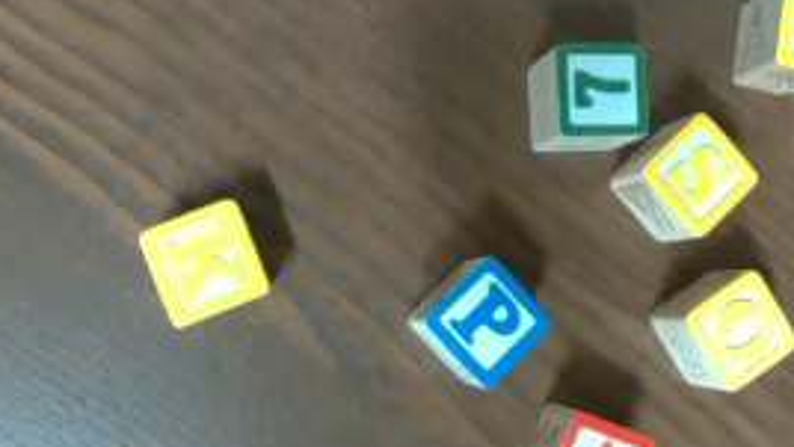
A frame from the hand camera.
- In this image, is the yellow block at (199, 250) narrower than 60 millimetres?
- yes
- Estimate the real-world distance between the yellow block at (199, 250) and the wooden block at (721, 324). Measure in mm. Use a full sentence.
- Measured point to point, the yellow block at (199, 250) and the wooden block at (721, 324) are 165 millimetres apart.
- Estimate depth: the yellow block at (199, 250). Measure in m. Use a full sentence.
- The range from the camera to the yellow block at (199, 250) is 0.281 metres.
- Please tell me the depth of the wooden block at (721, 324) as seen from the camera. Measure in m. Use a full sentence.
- The estimated depth of the wooden block at (721, 324) from the camera is 0.307 metres.
